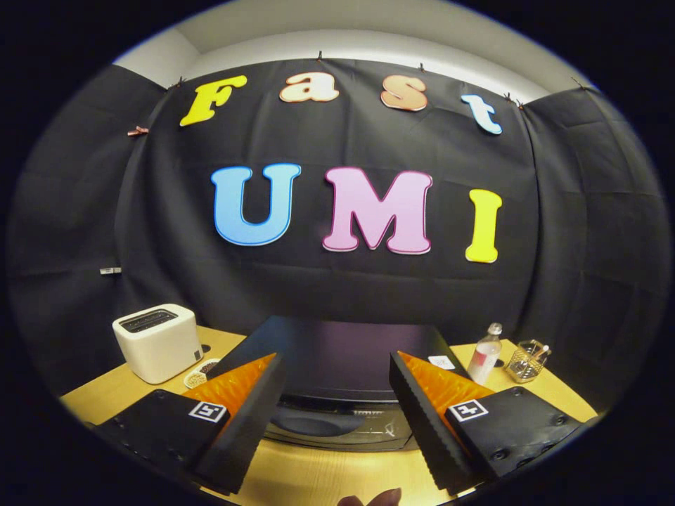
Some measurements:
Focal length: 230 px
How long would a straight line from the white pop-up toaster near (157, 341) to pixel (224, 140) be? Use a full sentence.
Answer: The white pop-up toaster near (157, 341) and pixel (224, 140) sit about 704 mm from each other.
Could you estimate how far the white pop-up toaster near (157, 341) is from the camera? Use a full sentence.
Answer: Seen from the camera, the white pop-up toaster near (157, 341) lies at a depth of 311 mm.
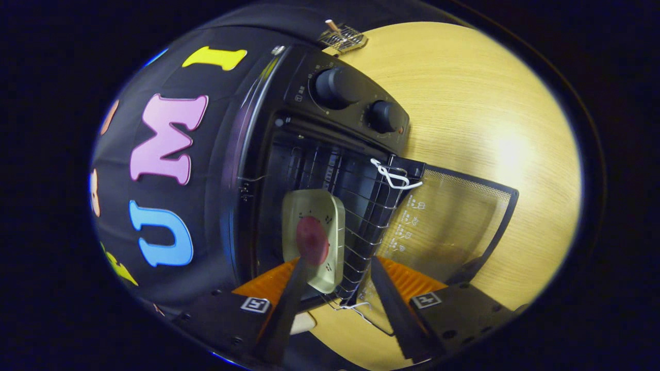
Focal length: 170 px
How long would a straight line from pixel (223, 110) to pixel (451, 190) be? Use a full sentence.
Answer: Pixel (223, 110) and pixel (451, 190) sit about 647 mm from each other.
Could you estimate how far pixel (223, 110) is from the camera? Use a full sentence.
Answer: Seen from the camera, pixel (223, 110) lies at a depth of 407 mm.
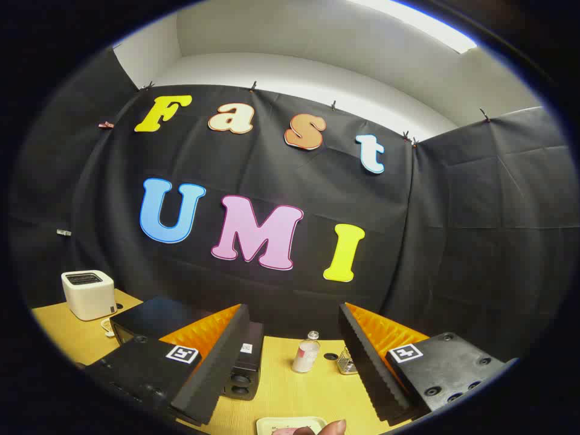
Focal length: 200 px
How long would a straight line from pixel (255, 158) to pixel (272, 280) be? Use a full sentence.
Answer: Pixel (255, 158) and pixel (272, 280) sit about 567 mm from each other.
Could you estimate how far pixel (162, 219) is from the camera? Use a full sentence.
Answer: Seen from the camera, pixel (162, 219) lies at a depth of 689 mm.
